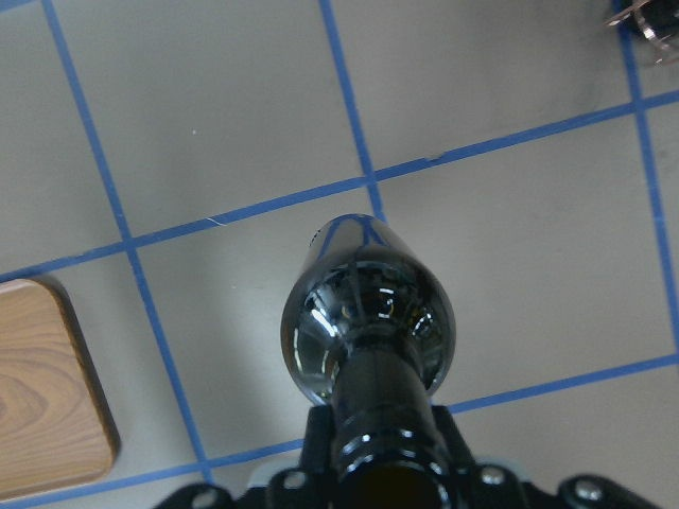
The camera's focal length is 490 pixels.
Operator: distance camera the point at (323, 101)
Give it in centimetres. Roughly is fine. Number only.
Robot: 44
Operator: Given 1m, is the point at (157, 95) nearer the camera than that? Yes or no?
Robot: Yes
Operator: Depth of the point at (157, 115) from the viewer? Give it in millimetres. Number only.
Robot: 453
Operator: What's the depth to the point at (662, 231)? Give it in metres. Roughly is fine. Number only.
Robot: 0.45
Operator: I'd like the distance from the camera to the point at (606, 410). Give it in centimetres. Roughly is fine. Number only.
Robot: 48
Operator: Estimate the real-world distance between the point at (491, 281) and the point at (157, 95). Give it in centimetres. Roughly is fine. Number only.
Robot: 35
